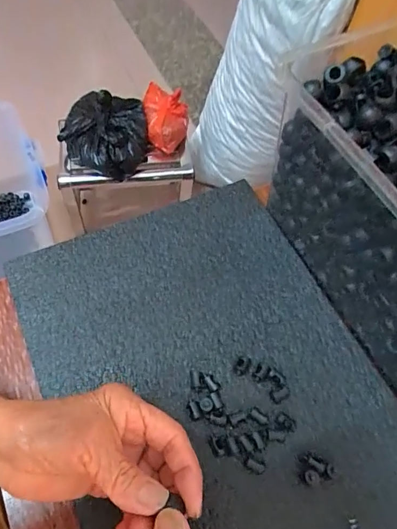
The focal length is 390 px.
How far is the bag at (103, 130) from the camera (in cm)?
82.7
